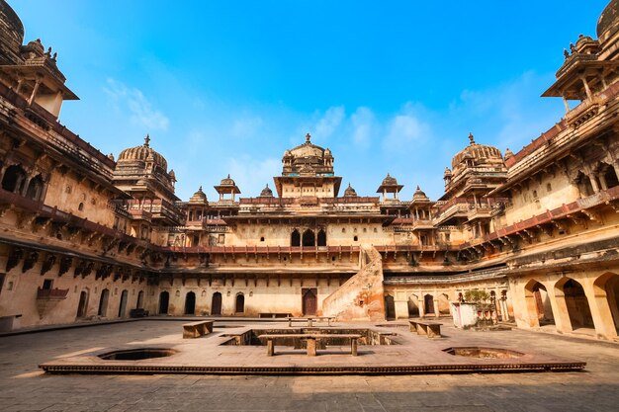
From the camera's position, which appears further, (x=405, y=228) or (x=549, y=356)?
(x=405, y=228)

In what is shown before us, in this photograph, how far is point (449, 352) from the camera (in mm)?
10117

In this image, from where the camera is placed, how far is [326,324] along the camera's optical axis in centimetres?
2038

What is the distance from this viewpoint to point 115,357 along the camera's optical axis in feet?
31.7

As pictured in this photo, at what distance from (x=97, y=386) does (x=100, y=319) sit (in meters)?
20.1

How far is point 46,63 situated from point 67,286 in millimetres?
15187

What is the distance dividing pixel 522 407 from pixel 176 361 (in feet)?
26.1

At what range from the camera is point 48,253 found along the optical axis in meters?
17.7

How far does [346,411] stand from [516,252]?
23.8 metres

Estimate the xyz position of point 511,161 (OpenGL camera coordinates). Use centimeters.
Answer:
(1743, 383, -2616)

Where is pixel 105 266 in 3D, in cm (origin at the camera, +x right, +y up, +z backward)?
(-1539, -455, -2288)

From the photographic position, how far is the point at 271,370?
24.2 ft

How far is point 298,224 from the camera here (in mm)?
32562

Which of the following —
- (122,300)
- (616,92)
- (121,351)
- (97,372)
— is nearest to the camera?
(97,372)

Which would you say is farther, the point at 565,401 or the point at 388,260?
the point at 388,260

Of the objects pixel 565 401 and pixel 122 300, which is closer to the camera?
pixel 565 401

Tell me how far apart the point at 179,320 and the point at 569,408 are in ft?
79.5

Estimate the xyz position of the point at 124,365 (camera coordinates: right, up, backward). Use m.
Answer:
(-4.58, -3.94, -7.50)

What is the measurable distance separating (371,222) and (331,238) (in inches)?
180

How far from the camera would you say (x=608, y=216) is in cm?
1634

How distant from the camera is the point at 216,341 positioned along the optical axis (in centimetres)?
1220

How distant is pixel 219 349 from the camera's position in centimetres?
1032

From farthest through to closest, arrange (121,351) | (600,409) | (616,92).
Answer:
(616,92)
(121,351)
(600,409)
